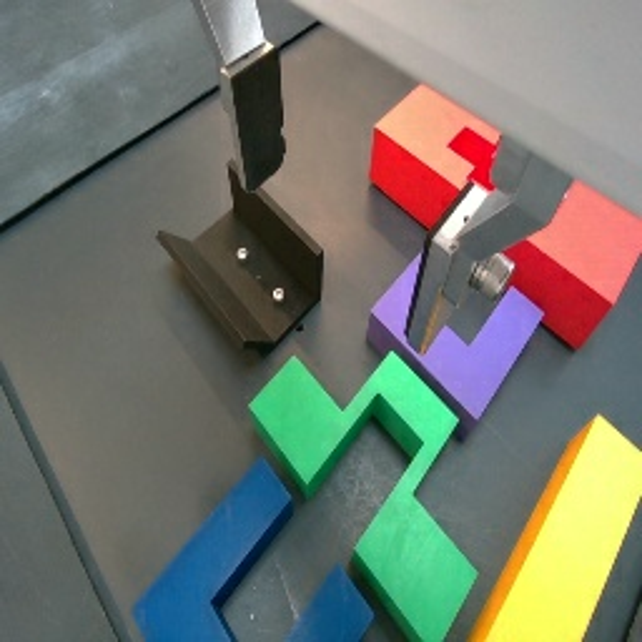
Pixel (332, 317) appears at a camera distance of 0.346 metres.
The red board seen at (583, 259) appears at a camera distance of 0.304 metres.
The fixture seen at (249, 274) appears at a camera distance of 0.358 metres.
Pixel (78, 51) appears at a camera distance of 0.415 metres.
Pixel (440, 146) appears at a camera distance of 0.364 metres.
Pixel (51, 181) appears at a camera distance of 0.403 metres.
